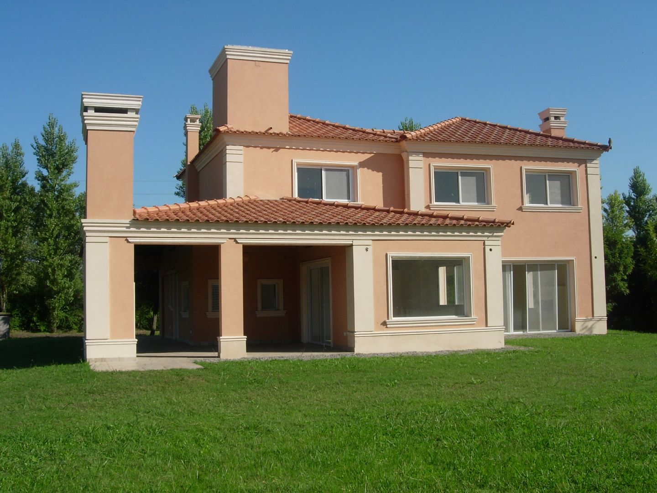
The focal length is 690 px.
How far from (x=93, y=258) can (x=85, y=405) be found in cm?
534

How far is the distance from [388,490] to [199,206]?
38.9 ft

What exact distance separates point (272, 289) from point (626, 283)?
804 inches

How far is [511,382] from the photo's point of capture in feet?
37.6

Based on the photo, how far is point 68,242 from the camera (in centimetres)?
3538

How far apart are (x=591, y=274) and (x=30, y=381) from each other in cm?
1745

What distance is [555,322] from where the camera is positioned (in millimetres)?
22250

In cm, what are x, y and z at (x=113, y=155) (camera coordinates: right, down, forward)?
(-467, -198, 1502)

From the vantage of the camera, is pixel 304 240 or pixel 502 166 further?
pixel 502 166

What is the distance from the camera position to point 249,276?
1986cm

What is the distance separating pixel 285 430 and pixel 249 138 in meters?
12.8

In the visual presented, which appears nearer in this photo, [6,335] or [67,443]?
[67,443]

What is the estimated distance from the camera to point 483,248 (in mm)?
17875

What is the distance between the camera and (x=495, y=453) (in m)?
7.12

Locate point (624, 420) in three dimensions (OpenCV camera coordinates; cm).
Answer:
(360, 211, 841)

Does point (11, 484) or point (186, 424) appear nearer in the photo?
point (11, 484)

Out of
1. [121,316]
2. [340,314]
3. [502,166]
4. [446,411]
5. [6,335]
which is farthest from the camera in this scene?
[6,335]

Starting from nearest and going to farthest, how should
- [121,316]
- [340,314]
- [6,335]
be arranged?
[121,316]
[340,314]
[6,335]

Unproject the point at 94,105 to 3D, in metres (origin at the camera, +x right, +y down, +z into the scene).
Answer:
(-5.09, -3.06, 15.00)

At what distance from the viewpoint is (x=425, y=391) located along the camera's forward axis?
10.7 meters

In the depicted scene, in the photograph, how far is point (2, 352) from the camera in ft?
63.4

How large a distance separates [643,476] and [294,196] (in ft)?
47.8

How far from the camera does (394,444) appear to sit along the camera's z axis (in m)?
7.48
